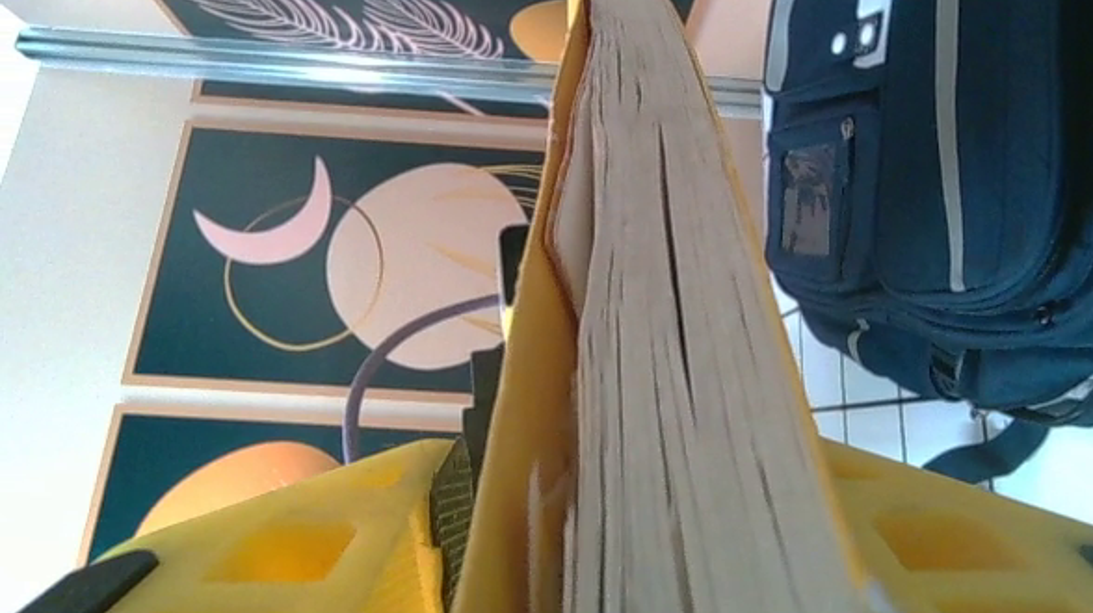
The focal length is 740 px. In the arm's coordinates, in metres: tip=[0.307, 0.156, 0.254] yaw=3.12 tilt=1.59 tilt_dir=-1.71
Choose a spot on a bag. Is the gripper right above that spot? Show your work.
Bag: at (976, 64)
Spot straight below the gripper: right of the picture
Offset right in the picture ~ 0.030 m (as if seen from straight overhead; perspective puts the point's pixel left of the landing spot)
Offset up in the picture ~ 0.228 m
Picture right, in the arm's axes = (cos(yaw), sin(yaw)) = (cos(3.12), sin(3.12)) = (-1.000, 0.022)
Picture up, in the arm's axes = (-sin(yaw), cos(yaw)) = (-0.022, -1.000)
Move = offset right * picture right + offset up * picture up = 0.030 * (-1.000, 0.022) + 0.228 * (-0.022, -1.000) = (-0.035, -0.227) m
Goal = tip + move = (0.307, 0.156) + (-0.035, -0.227) = (0.272, -0.071) m
Distance to move = sqrt((-0.035)**2 + (-0.227)**2) = 0.230 m
Lined up (within 0.02 m)? 0.230 >= 0.02, so no
